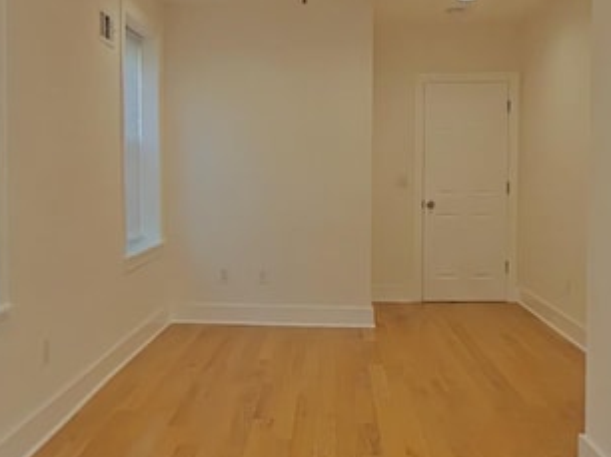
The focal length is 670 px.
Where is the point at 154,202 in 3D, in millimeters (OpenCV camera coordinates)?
(-1210, -215, 5331)

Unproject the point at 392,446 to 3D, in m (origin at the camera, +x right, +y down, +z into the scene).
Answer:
(0.39, 0.97, 3.14)

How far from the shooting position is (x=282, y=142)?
214 inches

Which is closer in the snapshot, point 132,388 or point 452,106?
point 132,388

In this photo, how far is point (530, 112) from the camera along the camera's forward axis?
611 centimetres

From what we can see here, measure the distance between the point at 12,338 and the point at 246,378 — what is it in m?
1.63

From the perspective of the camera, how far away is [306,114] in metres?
5.40

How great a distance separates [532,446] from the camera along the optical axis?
10.4 ft

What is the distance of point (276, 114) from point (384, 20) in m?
1.50

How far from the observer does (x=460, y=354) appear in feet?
15.6

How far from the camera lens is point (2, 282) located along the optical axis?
8.95 ft

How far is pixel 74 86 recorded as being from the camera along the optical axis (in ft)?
11.4

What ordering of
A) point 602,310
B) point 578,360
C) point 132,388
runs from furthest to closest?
point 578,360, point 132,388, point 602,310

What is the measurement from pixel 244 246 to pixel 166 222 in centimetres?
67

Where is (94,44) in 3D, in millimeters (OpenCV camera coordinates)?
(-1216, -1061, 3768)

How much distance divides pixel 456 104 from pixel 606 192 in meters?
3.86

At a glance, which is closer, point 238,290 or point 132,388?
point 132,388

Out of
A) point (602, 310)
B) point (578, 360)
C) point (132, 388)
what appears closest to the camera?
point (602, 310)

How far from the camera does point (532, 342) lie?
5106 mm

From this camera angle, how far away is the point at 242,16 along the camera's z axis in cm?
536

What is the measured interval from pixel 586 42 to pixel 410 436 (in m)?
3.11

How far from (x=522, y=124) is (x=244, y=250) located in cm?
288

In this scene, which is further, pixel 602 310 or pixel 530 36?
pixel 530 36
